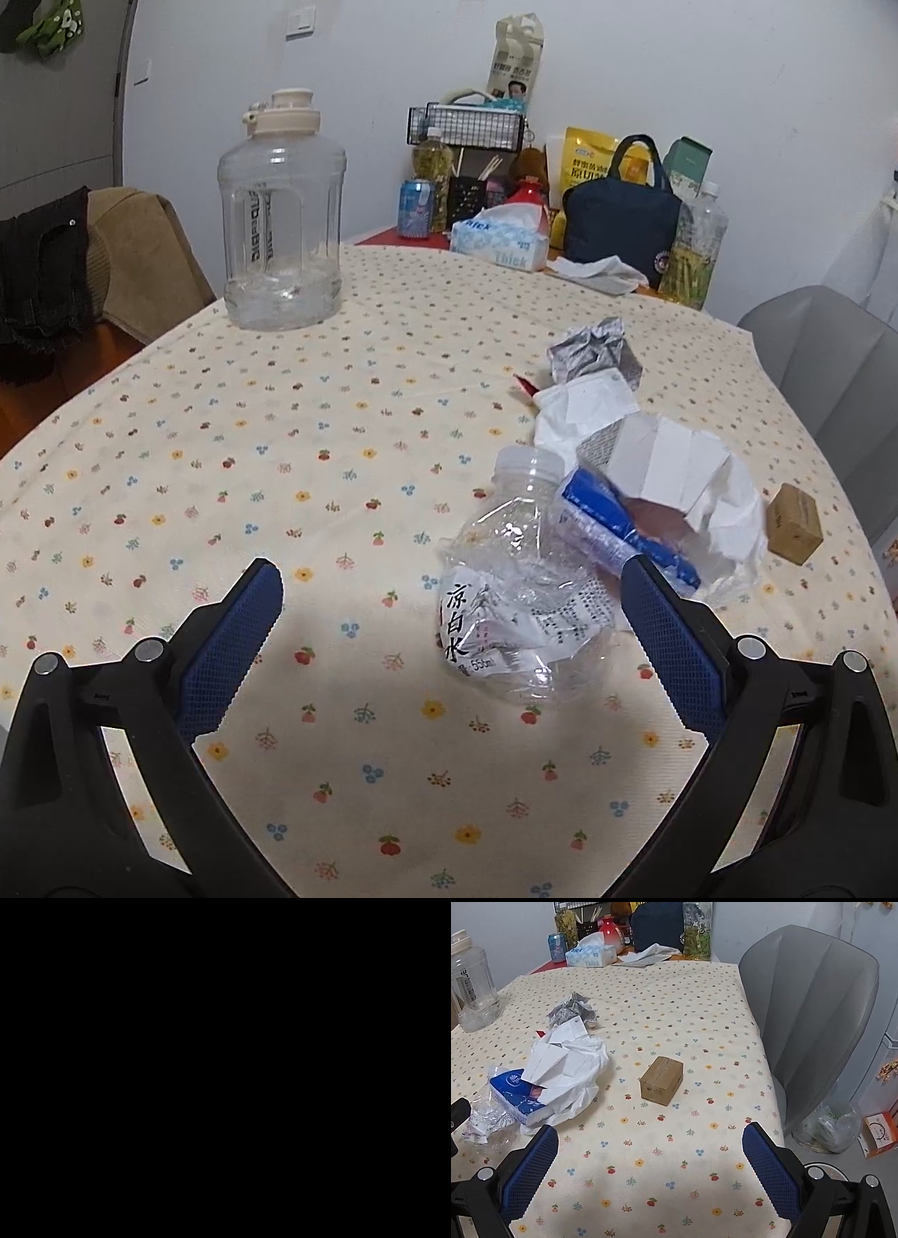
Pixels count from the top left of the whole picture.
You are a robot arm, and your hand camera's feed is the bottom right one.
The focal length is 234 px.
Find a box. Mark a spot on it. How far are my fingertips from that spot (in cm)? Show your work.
Where the fingertips would meet: at (650, 1122), depth ≈ 12.9 cm
Box: at (661, 1080), depth ≈ 23.5 cm
Forward = object depth − fingertip depth = 23.5 − 12.9 = 10.6 cm
Right of the fingertips ≈ 1.2 cm
Down from the fingertips ≈ -1.3 cm
Straight-line distance = √(forward² + right² + down²) = √(10.6² + 1.2² + (-1.3)²) = 10.7 cm
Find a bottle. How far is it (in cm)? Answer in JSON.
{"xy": [489, 1121], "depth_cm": 20.8}
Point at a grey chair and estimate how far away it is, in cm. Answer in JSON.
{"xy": [812, 1009], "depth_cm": 51.0}
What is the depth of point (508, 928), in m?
1.004
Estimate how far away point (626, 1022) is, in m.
0.383
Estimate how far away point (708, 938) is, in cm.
61.4
